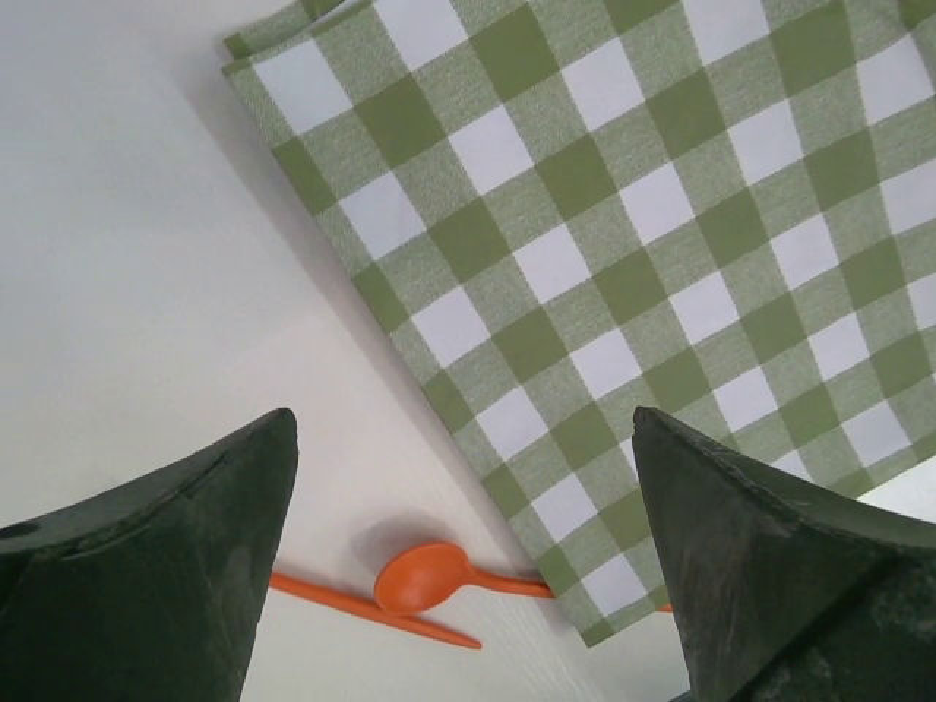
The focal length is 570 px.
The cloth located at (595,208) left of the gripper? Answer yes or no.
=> No.
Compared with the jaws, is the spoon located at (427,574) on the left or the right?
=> Left.
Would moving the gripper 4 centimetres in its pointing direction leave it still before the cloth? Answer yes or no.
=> Yes.
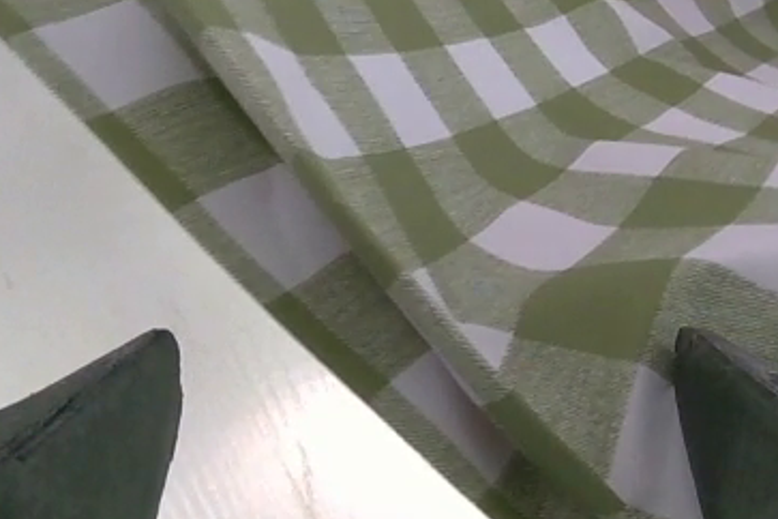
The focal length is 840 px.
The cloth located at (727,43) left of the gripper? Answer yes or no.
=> No.
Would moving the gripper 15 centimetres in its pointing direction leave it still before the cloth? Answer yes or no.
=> Yes.
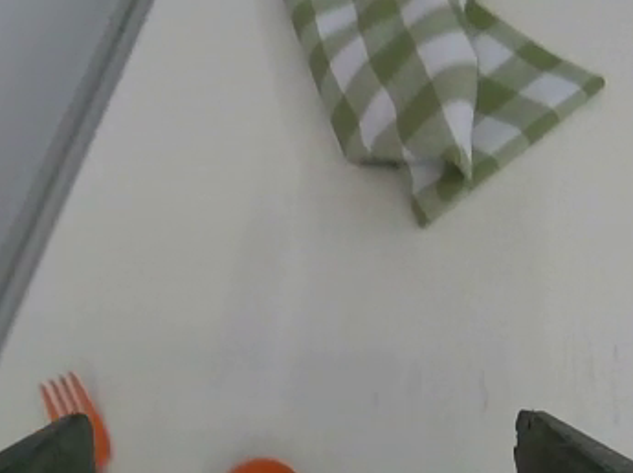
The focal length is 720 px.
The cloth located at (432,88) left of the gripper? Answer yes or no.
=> No.
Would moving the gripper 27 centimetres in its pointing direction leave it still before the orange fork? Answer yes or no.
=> No.
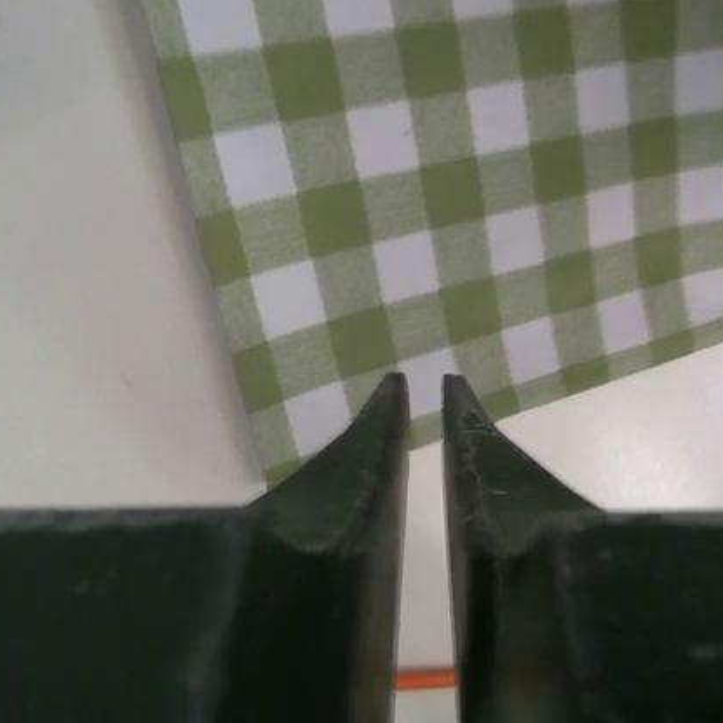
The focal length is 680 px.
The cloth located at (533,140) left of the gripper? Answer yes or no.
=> No.
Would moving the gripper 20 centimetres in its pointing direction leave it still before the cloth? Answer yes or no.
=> No.
